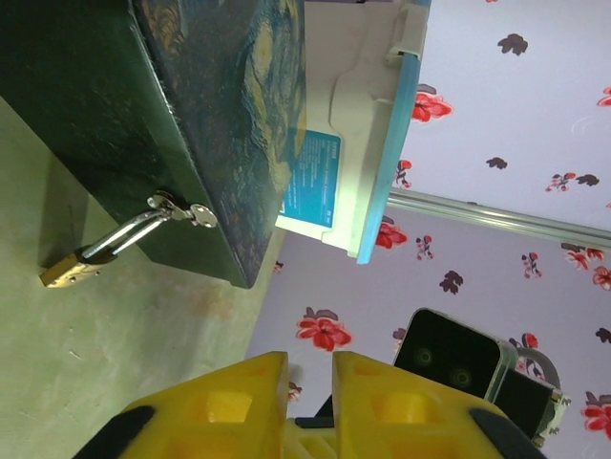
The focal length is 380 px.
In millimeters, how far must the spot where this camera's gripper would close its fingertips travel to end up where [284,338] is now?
734

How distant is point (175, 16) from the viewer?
12.2 centimetres

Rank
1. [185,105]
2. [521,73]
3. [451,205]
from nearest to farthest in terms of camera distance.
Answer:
[185,105]
[521,73]
[451,205]

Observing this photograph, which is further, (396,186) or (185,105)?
(396,186)

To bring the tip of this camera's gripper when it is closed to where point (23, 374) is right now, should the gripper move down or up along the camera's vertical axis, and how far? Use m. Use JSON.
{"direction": "down", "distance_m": 0.049}

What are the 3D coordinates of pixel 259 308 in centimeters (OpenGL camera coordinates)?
(-9.1, -15.6, -73.9)

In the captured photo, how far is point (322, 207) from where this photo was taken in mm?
525

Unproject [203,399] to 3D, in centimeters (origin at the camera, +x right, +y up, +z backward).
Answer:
(-1.9, -3.2, -7.0)

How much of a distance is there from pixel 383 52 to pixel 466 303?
0.625 m

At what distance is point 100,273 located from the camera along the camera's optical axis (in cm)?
24.6

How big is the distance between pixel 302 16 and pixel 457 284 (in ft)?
2.414

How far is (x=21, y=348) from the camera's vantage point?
7.72 inches

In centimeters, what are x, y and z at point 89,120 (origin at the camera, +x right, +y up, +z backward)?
(-9.0, 4.5, -15.4)

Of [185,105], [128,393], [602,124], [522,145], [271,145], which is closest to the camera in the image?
[185,105]

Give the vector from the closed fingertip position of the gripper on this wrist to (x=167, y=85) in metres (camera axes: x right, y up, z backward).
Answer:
(-0.048, 0.078, -0.031)

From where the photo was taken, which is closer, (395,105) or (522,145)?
(395,105)

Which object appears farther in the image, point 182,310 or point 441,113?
point 441,113

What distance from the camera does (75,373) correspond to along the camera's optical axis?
0.243m

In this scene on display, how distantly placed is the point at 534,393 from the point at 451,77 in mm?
609

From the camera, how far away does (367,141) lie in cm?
39.8

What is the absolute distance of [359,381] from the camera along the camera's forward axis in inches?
2.88

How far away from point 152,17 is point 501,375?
17.6 centimetres

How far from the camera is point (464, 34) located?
0.569 meters

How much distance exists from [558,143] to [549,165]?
64 millimetres

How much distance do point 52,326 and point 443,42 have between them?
628 millimetres

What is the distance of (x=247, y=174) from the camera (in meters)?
0.230

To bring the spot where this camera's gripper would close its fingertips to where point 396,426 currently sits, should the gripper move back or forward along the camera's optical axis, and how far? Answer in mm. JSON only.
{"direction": "back", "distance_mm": 36}
